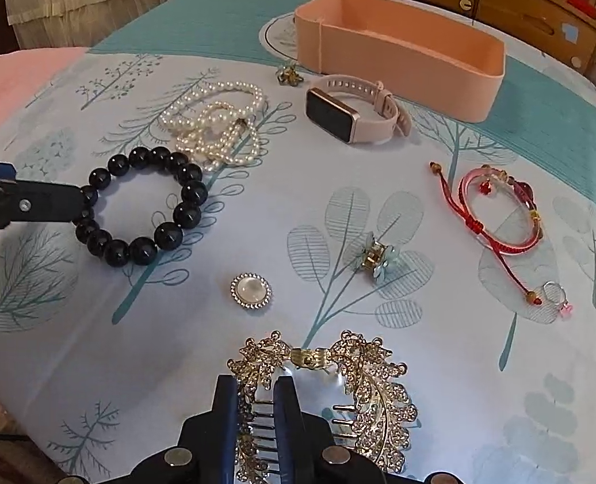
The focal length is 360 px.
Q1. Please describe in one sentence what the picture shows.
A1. Several pieces of jewellery and hair accessories, a smartwatch and a peach-coloured container are laid out on a tablecloth with a plant pattern, with parts of a gripper visible at the edge of the view.

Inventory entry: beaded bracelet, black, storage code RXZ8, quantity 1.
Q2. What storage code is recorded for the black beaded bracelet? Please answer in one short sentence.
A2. The recorded storage code is RXZ8.

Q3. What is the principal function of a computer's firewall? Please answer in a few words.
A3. Blocking unauthorised network traffic

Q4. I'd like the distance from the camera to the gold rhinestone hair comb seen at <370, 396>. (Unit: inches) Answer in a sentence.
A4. Along the camera's viewing axis, the gold rhinestone hair comb seen at <370, 396> is 5 inches out.

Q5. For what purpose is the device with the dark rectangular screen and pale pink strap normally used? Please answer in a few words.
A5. Telling time and tracking activity

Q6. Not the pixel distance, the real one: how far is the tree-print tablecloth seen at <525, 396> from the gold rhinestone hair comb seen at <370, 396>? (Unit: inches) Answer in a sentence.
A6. The actual distance between the tree-print tablecloth seen at <525, 396> and the gold rhinestone hair comb seen at <370, 396> is close to 3 inches.

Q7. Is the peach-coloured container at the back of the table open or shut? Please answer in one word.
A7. Open

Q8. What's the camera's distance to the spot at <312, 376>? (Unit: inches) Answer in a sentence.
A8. Relative to the camera, the spot at <312, 376> sits at a depth of 5 inches.

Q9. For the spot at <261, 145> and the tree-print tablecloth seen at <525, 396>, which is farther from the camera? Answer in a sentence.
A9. Between the spot at <261, 145> and the tree-print tablecloth seen at <525, 396>, the one lying at greater depth is the spot at <261, 145>.

